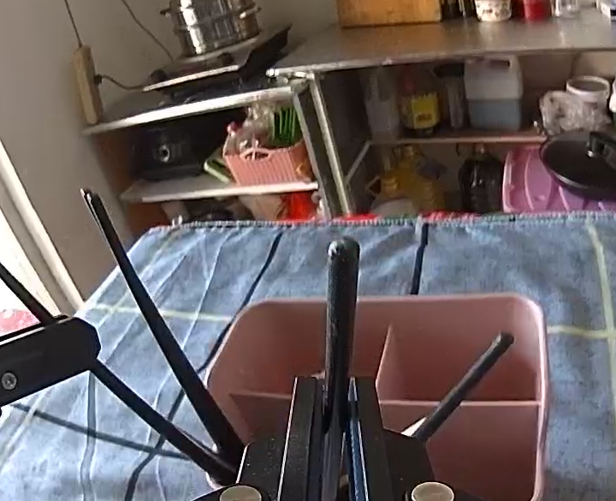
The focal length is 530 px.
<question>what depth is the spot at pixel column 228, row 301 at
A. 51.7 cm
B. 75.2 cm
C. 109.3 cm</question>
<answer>A</answer>
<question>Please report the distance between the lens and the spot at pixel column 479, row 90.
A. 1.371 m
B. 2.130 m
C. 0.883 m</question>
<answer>A</answer>
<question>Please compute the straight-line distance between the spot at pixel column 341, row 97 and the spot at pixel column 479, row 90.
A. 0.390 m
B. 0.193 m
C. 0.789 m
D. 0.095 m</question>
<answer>A</answer>
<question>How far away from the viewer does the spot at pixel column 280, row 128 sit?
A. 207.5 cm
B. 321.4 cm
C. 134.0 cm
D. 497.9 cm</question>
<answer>C</answer>
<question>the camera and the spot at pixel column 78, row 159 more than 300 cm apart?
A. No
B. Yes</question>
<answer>A</answer>
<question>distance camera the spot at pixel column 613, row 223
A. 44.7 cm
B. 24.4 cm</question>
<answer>A</answer>
